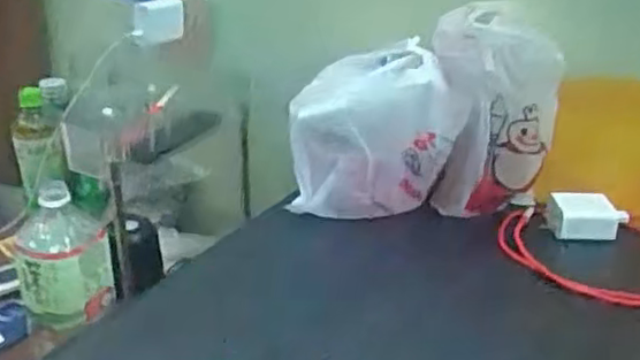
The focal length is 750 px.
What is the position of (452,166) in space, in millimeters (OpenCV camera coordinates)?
(132, -14, 739)

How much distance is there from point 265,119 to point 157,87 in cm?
15.5

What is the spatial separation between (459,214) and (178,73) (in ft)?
1.446

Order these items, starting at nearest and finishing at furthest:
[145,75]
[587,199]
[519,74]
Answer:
[519,74]
[587,199]
[145,75]

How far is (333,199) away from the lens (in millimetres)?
755

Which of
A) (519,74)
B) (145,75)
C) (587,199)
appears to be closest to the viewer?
(519,74)

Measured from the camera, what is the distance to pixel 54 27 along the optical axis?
1098mm

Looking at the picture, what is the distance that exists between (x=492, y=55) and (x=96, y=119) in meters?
0.492

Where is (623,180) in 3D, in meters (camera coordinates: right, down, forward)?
(0.309, 0.000, 0.755)

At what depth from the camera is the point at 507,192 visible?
746mm

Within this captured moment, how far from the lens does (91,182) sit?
1094 mm

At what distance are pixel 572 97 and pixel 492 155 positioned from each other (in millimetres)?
105

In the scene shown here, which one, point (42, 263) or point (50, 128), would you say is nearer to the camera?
point (42, 263)

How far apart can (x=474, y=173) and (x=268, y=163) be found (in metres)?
0.365

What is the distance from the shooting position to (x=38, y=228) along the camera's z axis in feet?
2.611

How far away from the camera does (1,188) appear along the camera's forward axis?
3.914 ft

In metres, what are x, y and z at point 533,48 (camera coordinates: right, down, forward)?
(0.194, -0.119, 0.677)

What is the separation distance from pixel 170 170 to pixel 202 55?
162 mm

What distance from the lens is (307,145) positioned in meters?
0.737

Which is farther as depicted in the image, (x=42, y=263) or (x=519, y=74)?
(x=42, y=263)

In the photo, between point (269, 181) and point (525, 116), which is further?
point (269, 181)

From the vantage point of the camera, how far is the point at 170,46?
98.2 centimetres

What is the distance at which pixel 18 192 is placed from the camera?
3.889 feet
